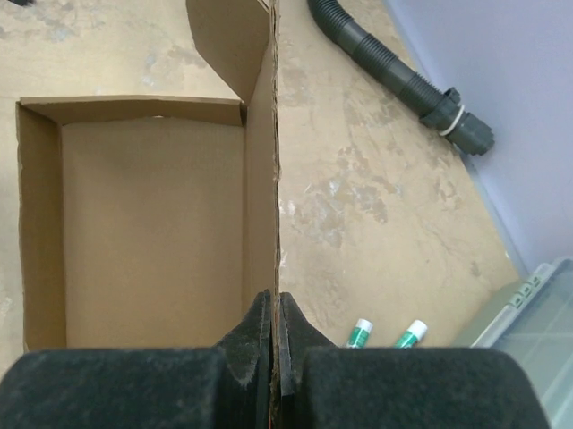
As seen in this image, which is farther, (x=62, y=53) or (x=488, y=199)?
(x=488, y=199)

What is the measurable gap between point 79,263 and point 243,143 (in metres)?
0.200

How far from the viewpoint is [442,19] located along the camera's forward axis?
2.175 feet

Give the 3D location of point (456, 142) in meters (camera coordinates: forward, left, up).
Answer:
(0.620, -0.269, 0.114)

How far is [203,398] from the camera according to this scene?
3.1cm

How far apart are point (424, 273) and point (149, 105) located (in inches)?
16.08

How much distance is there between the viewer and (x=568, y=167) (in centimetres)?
52.3

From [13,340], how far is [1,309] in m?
0.035

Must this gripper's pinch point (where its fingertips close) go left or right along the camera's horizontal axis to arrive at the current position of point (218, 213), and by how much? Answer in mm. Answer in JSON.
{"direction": "left", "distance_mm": 63}

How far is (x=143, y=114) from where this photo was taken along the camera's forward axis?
367 mm

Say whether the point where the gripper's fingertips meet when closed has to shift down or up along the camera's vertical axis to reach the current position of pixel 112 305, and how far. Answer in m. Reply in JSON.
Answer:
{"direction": "down", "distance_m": 0.061}

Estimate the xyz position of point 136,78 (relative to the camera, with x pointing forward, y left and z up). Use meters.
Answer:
(0.535, 0.208, 0.189)

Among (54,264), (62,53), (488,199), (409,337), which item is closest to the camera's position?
(54,264)

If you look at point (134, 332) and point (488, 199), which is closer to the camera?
point (134, 332)

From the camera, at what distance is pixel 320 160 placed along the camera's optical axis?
0.562 m

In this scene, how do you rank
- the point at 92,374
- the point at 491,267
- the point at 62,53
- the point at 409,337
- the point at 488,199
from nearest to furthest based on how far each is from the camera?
the point at 92,374 < the point at 409,337 < the point at 62,53 < the point at 491,267 < the point at 488,199

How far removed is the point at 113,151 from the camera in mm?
376

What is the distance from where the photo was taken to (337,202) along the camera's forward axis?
544 millimetres

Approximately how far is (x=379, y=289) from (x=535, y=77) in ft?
1.209

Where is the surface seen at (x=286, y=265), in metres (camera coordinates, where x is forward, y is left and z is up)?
(0.490, 0.000, -0.065)

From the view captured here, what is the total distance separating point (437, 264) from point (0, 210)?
1.811 ft

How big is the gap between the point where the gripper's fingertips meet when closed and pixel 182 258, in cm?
25.4

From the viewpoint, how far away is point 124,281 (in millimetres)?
378

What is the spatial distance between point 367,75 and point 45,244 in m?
0.532

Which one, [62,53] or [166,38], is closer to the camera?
[62,53]

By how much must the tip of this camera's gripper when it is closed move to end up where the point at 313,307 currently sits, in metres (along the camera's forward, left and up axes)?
(0.331, -0.038, -0.087)

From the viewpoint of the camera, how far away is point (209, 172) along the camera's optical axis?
0.380m
